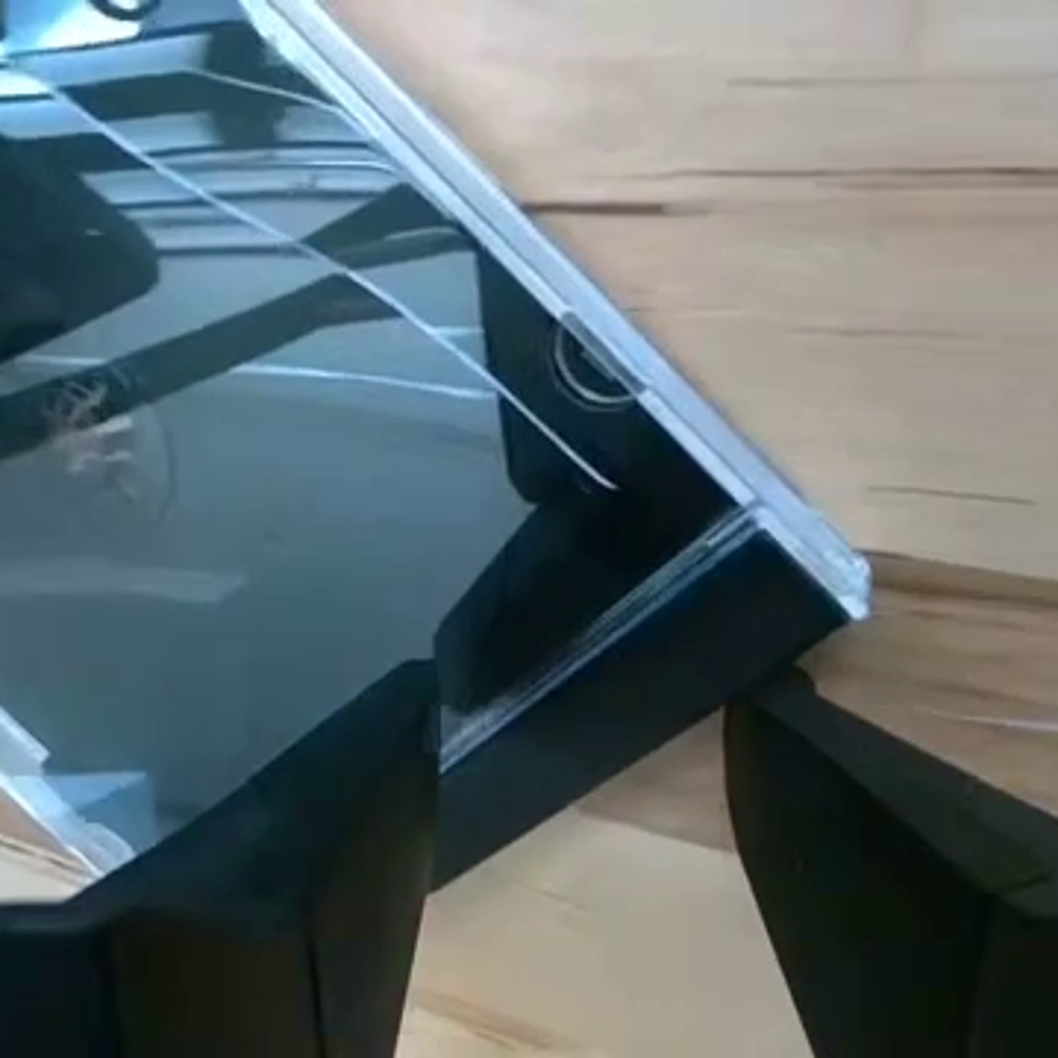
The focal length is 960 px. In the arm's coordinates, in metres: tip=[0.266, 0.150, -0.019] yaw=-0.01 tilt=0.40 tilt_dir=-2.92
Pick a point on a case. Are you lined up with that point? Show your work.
Case: at (116, 354)
Where the gripper would land: (592, 693)
Gap right in the picture ≈ -0.056 m
Gap up in the picture ≈ 0.035 m
Picture right, in the arm's axes = (cos(yaw), sin(yaw)) = (cos(-0.01), sin(-0.01)) = (1.000, -0.010)
Picture up, in the arm's axes = (-sin(yaw), cos(yaw)) = (0.010, 1.000)
Move = gap right × picture right + gap up × picture up = -0.056 × (1.000, -0.010) + 0.035 × (0.010, 1.000) = (-0.056, 0.036) m
Target = tip + move = (0.266, 0.150) + (-0.056, 0.036) = (0.210, 0.186) m
Length of the move = √((-0.056)² + 0.036²) = 0.067 m
Lined up (within 0.02 m)? 0.067 ≥ 0.02, so no
